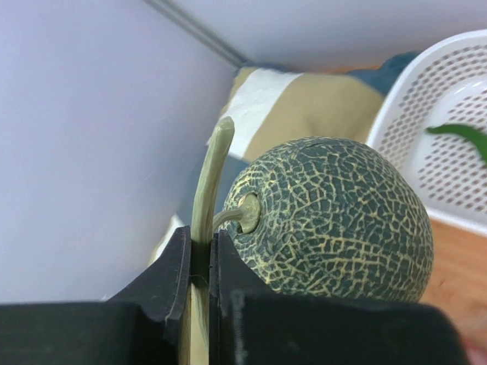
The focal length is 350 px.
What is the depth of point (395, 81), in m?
0.507
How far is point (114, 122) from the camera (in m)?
0.680
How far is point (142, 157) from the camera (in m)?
0.728
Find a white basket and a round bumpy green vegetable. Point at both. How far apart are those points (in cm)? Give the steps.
White basket: at (478, 83), depth ≈ 47.7 cm
Round bumpy green vegetable: at (329, 231), depth ≈ 14.6 cm
Gap across the image ≈ 36.8 cm
Depth gap = 47.7 - 14.6 = 33.1 cm
Distance = √(gap across the image² + depth gap²) = √(36.8² + 33.1²) = 49.5 cm
